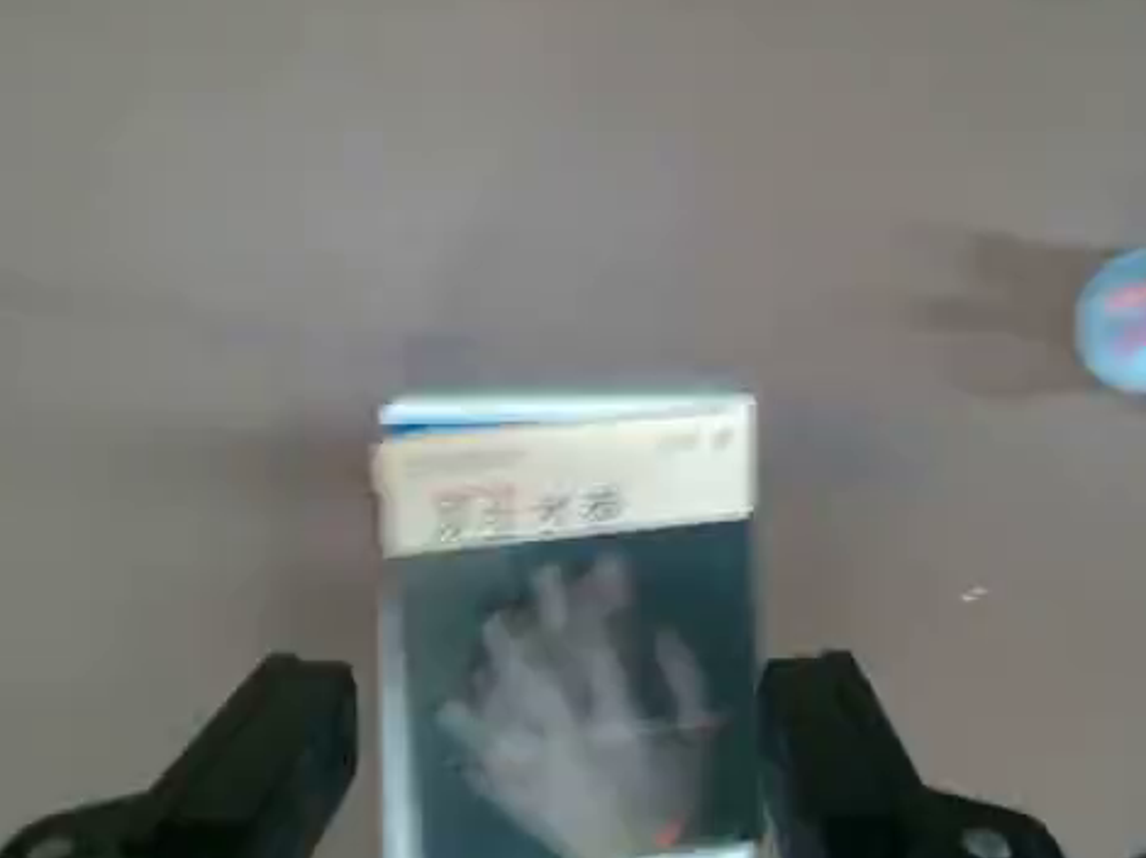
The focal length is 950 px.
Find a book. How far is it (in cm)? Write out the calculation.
Position in the image: (571, 610)
Opposite edges: (381, 661), (756, 656)
Size in pixels = √((756 − 381)² + (661 − 656)²) = 375 px
Real size ≈ 17.2 cm
Distance from the camera = focal length × real size / size in pixels = 950 × 17.2 / 375 = 43.6 cm
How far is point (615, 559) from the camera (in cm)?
43.1
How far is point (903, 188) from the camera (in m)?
0.510
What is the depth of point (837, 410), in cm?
50.7
